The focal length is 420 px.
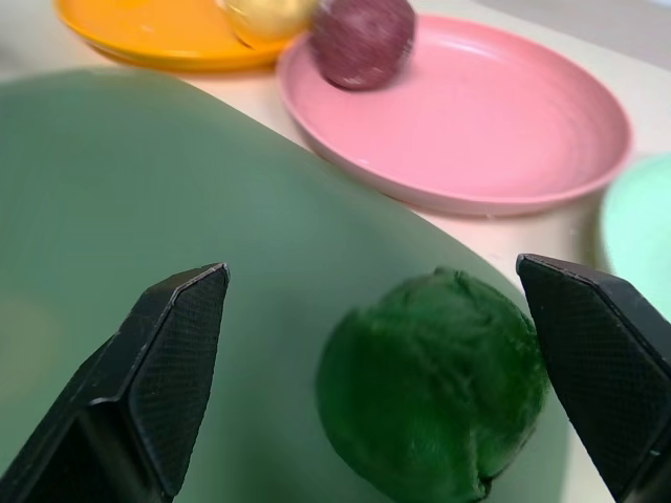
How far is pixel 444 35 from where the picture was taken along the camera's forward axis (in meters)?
0.298

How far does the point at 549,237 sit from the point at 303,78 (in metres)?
0.162

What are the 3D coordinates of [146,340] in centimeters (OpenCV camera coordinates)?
(-2.8, 1.4, 6.3)

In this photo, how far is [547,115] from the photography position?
256mm

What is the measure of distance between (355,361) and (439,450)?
2.6 centimetres

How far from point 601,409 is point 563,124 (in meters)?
0.225

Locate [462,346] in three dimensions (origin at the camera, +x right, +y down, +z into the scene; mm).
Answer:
(28, 21, 89)

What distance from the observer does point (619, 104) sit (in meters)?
0.234

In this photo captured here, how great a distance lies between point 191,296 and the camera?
0.078 m

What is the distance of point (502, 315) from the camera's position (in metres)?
0.096

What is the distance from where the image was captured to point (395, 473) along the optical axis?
0.295 feet

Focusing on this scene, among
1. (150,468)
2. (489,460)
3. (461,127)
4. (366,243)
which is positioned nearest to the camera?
(150,468)

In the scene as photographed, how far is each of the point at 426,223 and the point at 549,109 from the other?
0.140 meters

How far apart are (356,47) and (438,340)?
0.640ft

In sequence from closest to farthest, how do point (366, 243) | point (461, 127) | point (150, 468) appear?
point (150, 468) < point (366, 243) < point (461, 127)

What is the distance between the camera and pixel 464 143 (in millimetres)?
235

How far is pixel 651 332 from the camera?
63mm

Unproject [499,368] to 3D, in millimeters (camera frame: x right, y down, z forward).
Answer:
(36, 26, 88)

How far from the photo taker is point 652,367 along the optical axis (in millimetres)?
60

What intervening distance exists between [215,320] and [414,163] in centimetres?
15.6

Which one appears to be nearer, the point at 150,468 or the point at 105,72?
the point at 150,468

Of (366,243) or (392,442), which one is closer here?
(392,442)

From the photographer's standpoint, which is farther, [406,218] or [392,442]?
[406,218]
